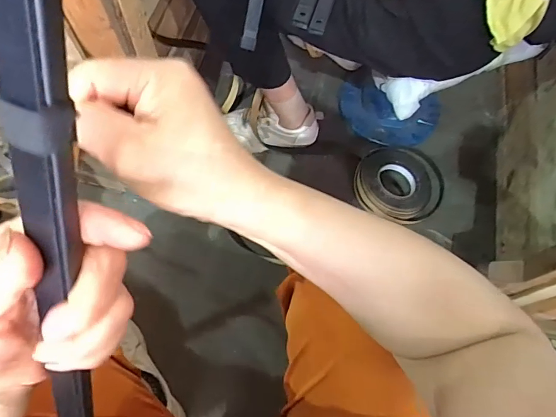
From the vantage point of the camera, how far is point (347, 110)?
2.981 ft

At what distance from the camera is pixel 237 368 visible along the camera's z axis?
0.697 m

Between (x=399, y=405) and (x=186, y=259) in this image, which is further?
(x=186, y=259)

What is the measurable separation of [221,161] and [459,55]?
1.520 ft

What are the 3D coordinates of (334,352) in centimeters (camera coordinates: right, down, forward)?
(4.6, 11.6, 32.9)

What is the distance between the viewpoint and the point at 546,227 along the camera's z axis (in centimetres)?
69.5

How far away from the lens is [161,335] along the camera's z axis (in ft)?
2.331

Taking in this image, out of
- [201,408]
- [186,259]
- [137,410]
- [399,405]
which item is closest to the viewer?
[399,405]

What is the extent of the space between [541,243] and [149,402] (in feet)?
2.153

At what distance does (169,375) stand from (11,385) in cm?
52.4

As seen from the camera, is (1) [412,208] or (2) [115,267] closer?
(2) [115,267]

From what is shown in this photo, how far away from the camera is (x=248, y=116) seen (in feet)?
2.761

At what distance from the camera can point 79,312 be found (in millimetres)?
175

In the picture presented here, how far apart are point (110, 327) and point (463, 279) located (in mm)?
208

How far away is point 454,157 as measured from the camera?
0.875m

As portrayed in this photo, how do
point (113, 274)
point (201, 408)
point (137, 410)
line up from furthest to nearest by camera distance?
point (201, 408) → point (137, 410) → point (113, 274)

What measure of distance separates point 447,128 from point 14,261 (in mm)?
938

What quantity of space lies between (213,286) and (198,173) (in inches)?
23.25

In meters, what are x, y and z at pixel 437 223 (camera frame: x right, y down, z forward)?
(0.323, 0.031, 0.825)

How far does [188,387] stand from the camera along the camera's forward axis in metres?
0.692

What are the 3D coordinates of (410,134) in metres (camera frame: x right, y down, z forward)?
(0.284, -0.160, 0.878)

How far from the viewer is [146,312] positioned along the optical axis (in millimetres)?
720
